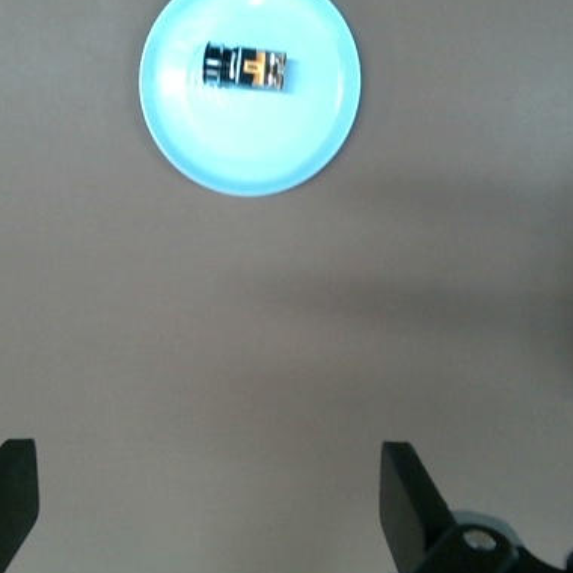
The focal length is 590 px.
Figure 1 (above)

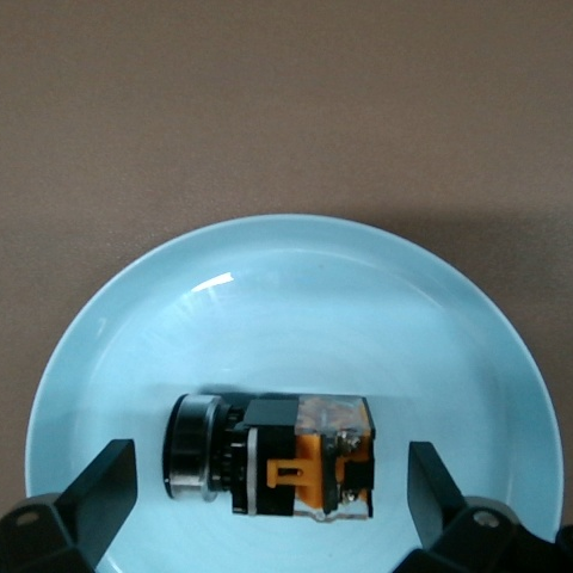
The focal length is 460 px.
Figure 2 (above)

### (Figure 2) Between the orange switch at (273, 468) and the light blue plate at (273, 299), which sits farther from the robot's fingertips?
The light blue plate

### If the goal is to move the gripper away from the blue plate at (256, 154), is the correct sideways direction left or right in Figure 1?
Left

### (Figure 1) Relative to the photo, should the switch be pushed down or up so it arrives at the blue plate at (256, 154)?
Down

